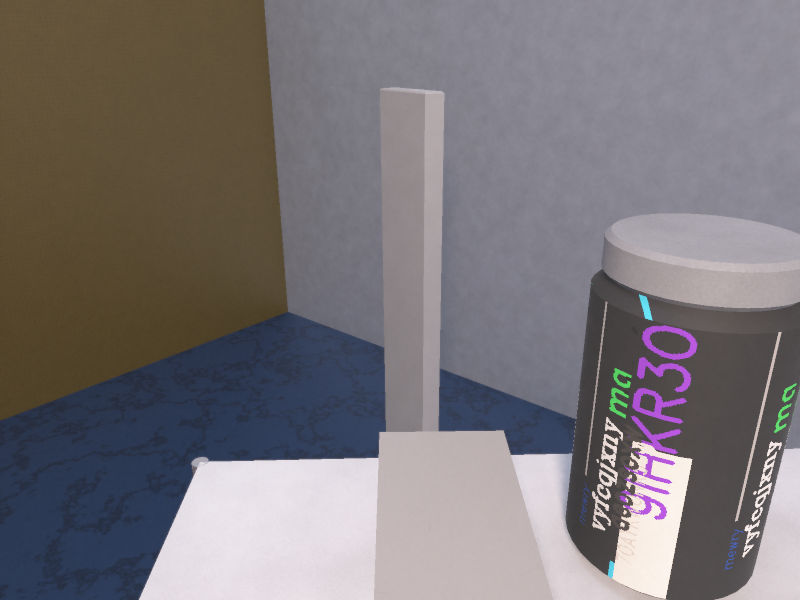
Seen from the camera, of the spot at pixel (224,448) and the spot at pixel (258,521) the further one is the spot at pixel (224,448).
Of the jar near (684,401) and the spot at pixel (567,514), nearest the camera position is the jar near (684,401).
The spot at pixel (630,62) lies at roughly 2.35 meters from the camera.
The z-distance from the camera to the spot at pixel (339,297) is 3.82 meters.
